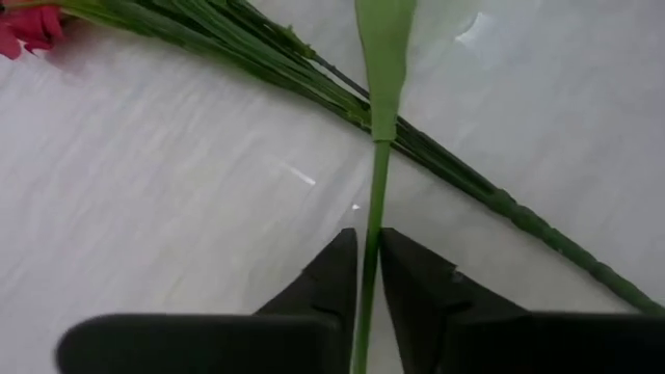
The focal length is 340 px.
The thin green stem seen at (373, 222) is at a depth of 12 cm.
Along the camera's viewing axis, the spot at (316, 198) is 13 cm out.
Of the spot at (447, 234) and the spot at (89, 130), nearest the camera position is the spot at (447, 234).
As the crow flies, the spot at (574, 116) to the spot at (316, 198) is 10 cm.
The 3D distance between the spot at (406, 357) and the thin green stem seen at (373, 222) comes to 5 cm.
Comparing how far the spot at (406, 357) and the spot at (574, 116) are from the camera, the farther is the spot at (574, 116).
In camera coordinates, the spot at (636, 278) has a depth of 11 cm.
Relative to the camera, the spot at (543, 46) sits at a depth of 13 cm.
